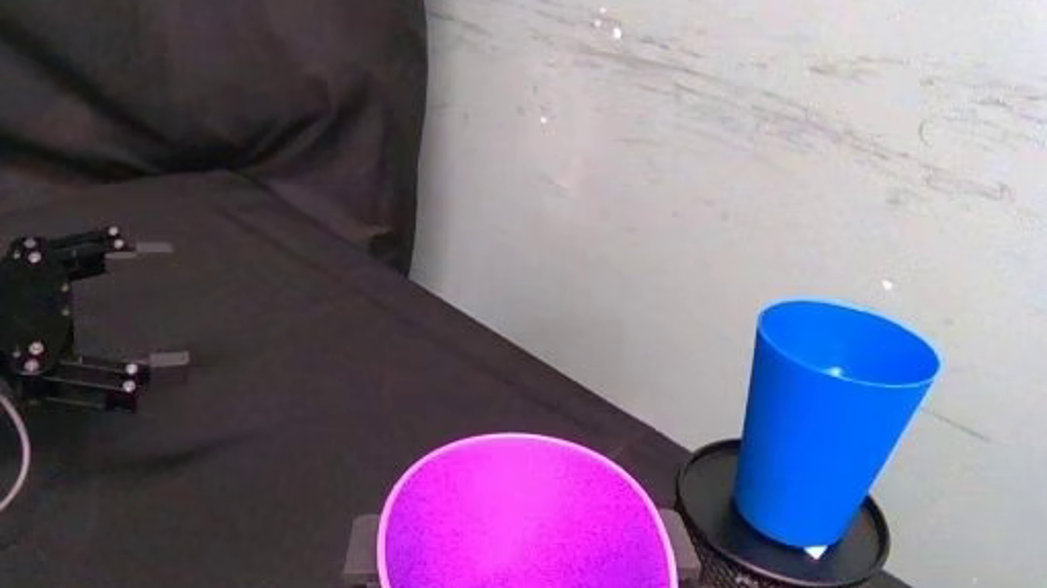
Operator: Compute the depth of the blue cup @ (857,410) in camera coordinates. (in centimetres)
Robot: about 27.1cm
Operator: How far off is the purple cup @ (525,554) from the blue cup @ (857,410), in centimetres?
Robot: about 16.0cm
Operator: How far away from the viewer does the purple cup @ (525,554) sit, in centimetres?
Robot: about 16.8cm
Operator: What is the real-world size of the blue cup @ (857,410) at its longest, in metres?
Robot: about 0.095m
